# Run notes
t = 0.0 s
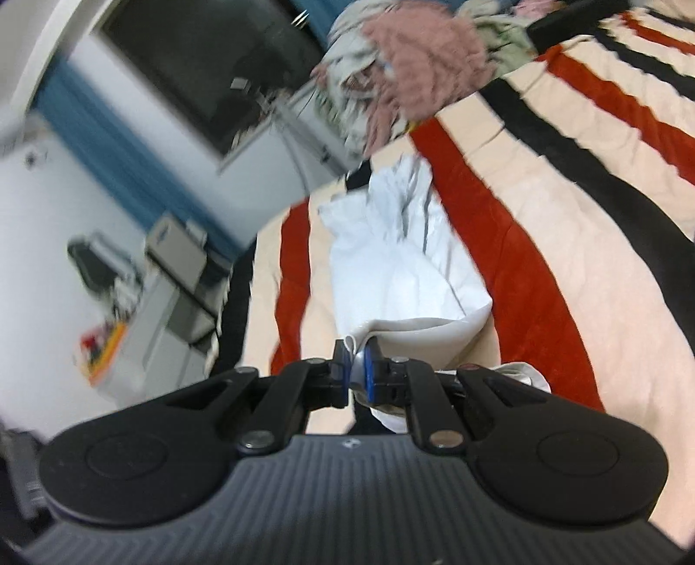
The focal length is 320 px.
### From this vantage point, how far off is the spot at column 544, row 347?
Roughly 0.290 meters

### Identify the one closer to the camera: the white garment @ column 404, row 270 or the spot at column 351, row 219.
The white garment @ column 404, row 270

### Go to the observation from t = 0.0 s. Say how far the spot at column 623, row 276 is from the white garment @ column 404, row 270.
Roughly 0.318 meters

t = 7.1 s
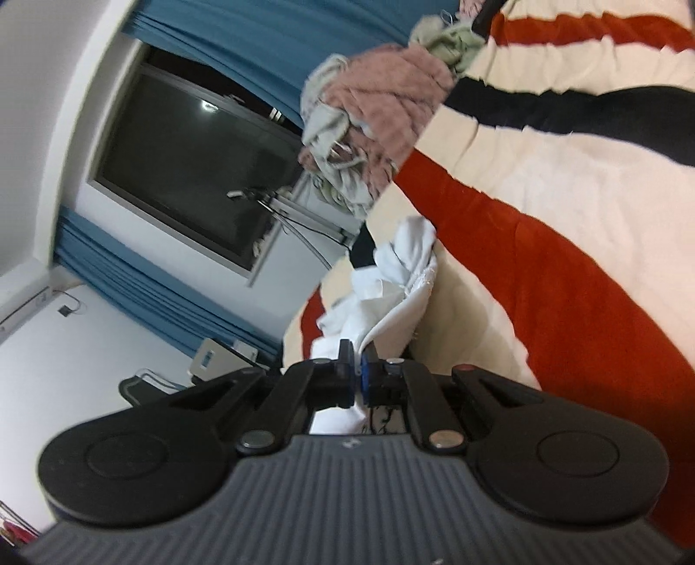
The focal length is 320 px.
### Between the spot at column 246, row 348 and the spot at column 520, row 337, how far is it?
Roughly 1.942 meters

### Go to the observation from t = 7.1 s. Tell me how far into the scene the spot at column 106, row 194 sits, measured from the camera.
Roughly 1.700 meters

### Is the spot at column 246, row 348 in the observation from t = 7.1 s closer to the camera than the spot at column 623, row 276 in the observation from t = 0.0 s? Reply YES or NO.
NO

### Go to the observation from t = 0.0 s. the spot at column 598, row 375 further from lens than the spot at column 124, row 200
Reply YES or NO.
NO

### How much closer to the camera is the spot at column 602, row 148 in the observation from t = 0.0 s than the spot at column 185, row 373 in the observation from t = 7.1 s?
1.508 meters

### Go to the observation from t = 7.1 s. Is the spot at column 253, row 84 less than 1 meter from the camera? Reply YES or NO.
NO

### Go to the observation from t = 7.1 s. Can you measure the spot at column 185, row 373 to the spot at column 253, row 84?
Roughly 1.835 meters

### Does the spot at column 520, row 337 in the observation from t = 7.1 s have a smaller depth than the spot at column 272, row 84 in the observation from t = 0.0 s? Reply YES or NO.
YES

